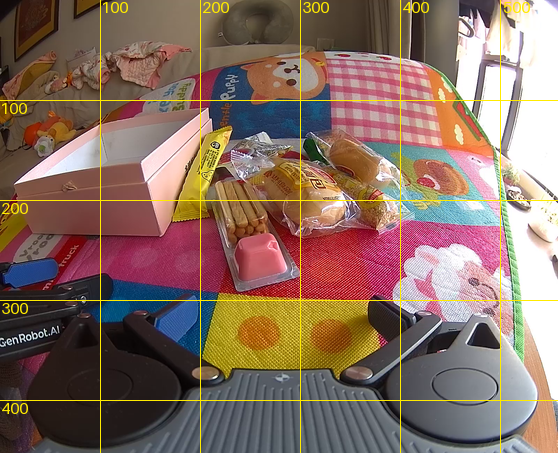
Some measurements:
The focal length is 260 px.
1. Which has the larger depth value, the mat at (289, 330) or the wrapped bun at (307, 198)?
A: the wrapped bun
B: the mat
A: the wrapped bun
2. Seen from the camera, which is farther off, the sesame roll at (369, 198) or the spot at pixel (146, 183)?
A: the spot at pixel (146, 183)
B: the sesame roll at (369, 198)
B: the sesame roll at (369, 198)
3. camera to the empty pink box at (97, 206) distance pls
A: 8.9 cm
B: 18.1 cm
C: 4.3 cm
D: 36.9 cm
B: 18.1 cm
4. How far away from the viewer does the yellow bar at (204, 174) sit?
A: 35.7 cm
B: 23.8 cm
B: 23.8 cm
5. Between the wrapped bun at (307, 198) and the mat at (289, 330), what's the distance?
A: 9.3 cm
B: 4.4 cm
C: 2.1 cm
A: 9.3 cm
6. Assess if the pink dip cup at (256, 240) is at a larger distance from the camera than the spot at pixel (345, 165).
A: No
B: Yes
A: No
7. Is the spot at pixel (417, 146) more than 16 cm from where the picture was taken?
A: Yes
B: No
A: Yes
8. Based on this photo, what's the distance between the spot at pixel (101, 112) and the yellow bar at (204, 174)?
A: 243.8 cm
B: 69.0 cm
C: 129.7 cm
C: 129.7 cm
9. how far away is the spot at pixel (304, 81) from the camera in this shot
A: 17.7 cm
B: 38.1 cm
B: 38.1 cm
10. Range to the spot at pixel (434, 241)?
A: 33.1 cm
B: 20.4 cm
B: 20.4 cm
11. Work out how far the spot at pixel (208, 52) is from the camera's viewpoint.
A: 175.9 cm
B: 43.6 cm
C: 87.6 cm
C: 87.6 cm
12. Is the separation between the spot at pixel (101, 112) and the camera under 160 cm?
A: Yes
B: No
A: Yes
